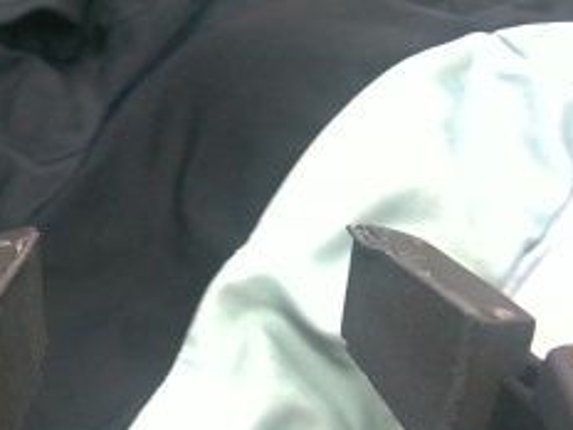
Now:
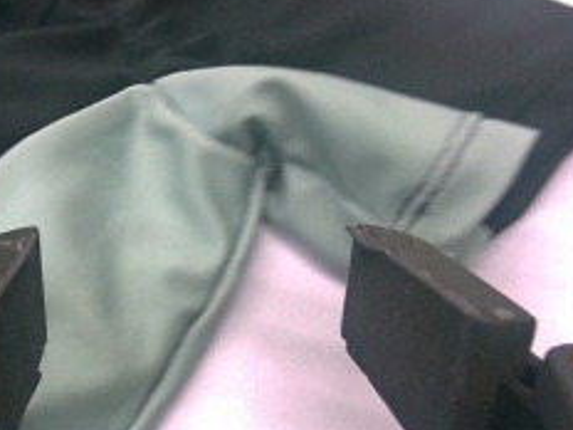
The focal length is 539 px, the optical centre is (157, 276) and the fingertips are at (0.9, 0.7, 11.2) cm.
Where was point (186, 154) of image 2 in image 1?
[541, 100]
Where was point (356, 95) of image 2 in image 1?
out of view
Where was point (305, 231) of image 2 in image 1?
out of view
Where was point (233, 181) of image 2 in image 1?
out of view
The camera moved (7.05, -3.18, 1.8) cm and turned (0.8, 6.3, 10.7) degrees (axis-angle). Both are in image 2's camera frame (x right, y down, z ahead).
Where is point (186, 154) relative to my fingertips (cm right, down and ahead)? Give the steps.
Match in image 1: (541, 100)
Lens distortion: small
Without the rotation = (541, 100) rotated by (-0.8, -6.3, -10.7) degrees = (422, 61)
Parallax in x = 422 − 186 = 236 px
Pixels from centre = 422 − 157 = 265 px
Depth = (focal length × move right − pixels from centre × move ahead) ÷ parallax = (539 × 7.05 − 265 × 1.8) ÷ 236 = (3799.95 − 477) ÷ 236 = 3322.95 ÷ 236 = 14.1 cm
Right of the camera = (x − centre x) × depth ÷ focal length = (186 − 157) × 14.1 ÷ 539 = 0.8 cm
Down from the camera = (y − centre y) × depth ÷ focal length = (154 − 276) × 14.1 ÷ 539 = -3.2 cm
Offset = (right, down, depth) − fingertips = (0.8, -3.2, 14.1) − (0.9, 0.7, 11.2) = (-0.1, -3.9, 2.9) cm
Would closing now pinch that exact spot? no
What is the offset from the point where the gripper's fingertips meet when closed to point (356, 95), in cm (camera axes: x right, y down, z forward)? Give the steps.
Match in image 1: out of view, so can't triangulate
Depth by eye ≈ 12.4 cm
Right of the camera = (x − centre x) × depth ÷ focal length = (356 − 157) × 12.4 ÷ 539 = 4.6 cm
Down from the camera = (y − centre y) × depth ÷ focal length = (95 − 276) × 12.4 ÷ 539 = -4.2 cm
Offset = (right, down, depth) − fingertips = (4.6, -4.2, 12.4) − (0.9, 0.7, 11.2) = (3.7, -4.9, 1.2) cm
Would closing now pinch that exact spot? no
